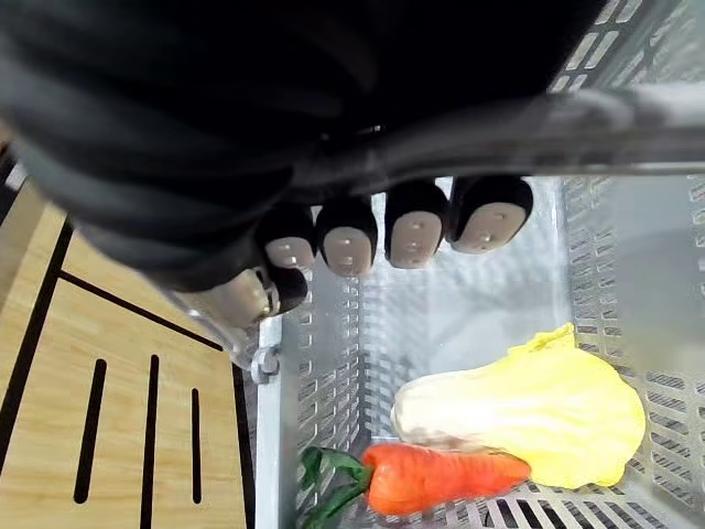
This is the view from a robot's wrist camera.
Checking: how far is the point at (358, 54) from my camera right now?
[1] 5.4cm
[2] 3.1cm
1
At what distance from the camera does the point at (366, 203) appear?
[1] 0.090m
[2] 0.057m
1
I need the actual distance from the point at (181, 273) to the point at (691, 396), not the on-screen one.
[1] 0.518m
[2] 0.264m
2
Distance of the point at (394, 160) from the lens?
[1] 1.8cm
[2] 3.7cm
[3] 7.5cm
3
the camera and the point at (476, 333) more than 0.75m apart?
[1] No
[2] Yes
1
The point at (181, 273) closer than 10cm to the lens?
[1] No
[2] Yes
2
